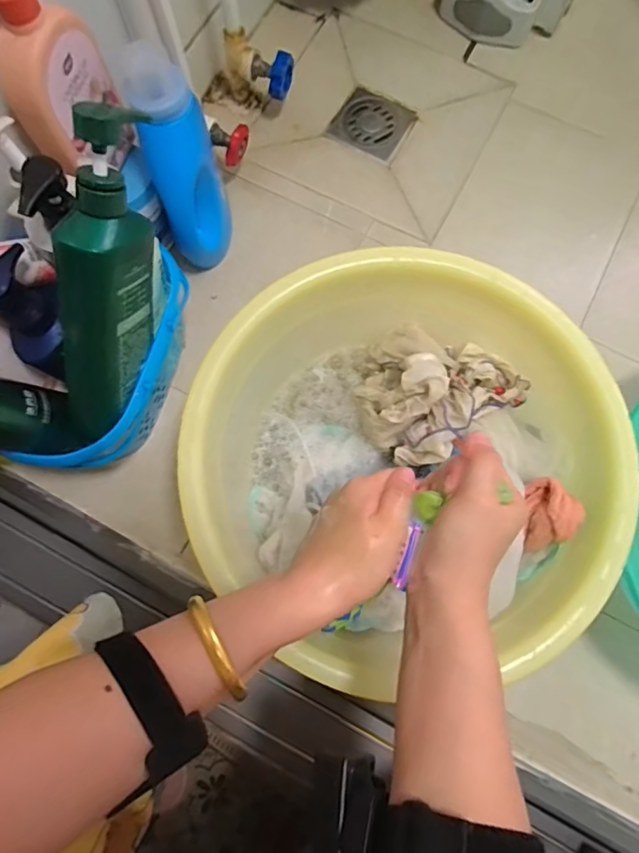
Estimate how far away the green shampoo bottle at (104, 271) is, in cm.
42.2
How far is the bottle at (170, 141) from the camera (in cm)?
55.7
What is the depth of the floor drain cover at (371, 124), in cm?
73.3
